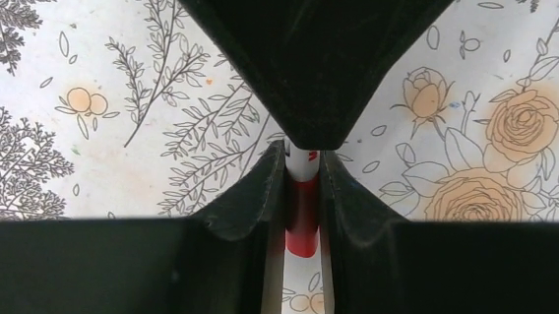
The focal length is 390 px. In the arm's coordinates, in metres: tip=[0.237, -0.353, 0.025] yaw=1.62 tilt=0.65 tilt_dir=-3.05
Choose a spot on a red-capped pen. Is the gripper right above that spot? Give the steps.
Red-capped pen: at (302, 161)
Where the gripper would land: (303, 150)
Gap right in the picture ≈ 0.001 m
Gap up in the picture ≈ 0.010 m, ignoring height (the point only appears below the landing spot because of the viewpoint)
Picture right, in the arm's axes = (cos(yaw), sin(yaw)) = (cos(1.62), sin(1.62)) = (-0.049, 0.999)
Picture up, in the arm's axes = (-sin(yaw), cos(yaw)) = (-0.999, -0.049)
Move = gap right × picture right + gap up × picture up = 0.001 × (-0.049, 0.999) + 0.010 × (-0.999, -0.049) = (-0.010, 0.001) m
Goal = tip + move = (0.237, -0.353) + (-0.010, 0.001) = (0.227, -0.352) m
Distance to move = √((-0.010)² + 0.001²) = 0.010 m
Lined up (within 0.02 m)? 0.010 < 0.02, so yes
